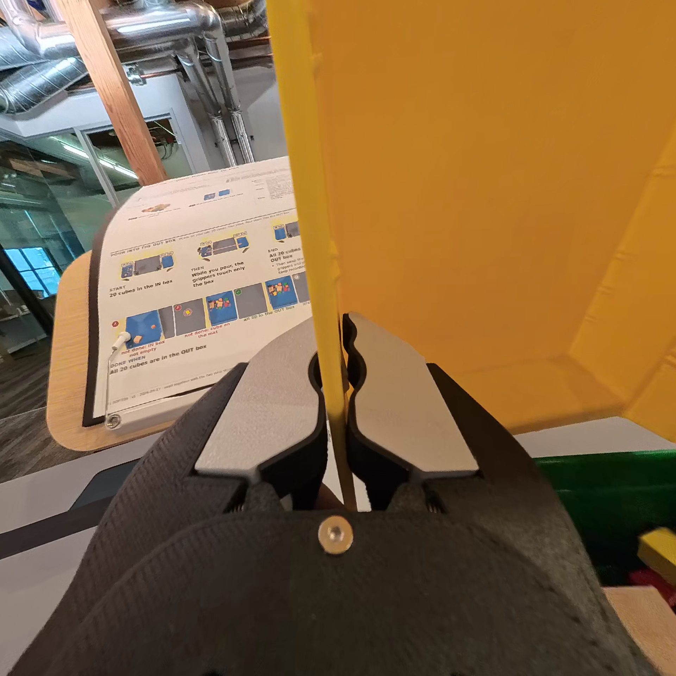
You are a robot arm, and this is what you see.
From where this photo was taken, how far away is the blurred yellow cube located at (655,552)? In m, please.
around 0.202 metres
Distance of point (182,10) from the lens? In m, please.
around 2.035 metres
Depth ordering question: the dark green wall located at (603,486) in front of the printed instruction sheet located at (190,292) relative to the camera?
yes
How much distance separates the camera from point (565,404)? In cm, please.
around 18.1 centimetres
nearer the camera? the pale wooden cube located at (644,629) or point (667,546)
the pale wooden cube located at (644,629)
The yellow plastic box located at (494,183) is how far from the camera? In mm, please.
around 143 millimetres
